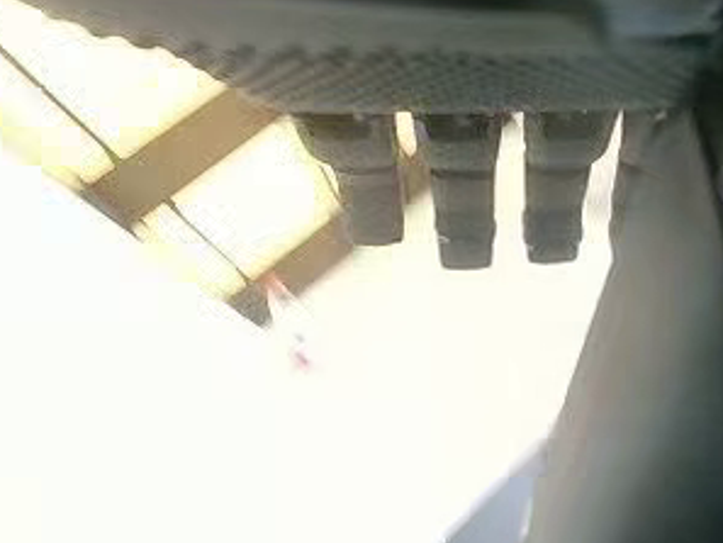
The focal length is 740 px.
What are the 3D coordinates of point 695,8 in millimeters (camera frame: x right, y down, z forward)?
(24, -19, 51)

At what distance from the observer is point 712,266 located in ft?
0.166

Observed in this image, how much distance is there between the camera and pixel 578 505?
0.065m

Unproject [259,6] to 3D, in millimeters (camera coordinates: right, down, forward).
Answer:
(-7, -19, 59)

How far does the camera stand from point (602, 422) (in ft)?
0.204

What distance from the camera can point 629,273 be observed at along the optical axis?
2.33 inches

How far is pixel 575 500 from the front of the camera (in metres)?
0.065

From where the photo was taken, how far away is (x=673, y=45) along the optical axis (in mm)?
58

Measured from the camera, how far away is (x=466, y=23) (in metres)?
0.058

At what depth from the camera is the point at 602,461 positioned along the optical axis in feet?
0.205

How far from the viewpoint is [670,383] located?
0.055 meters

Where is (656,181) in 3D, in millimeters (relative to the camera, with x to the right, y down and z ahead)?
(23, -7, 56)
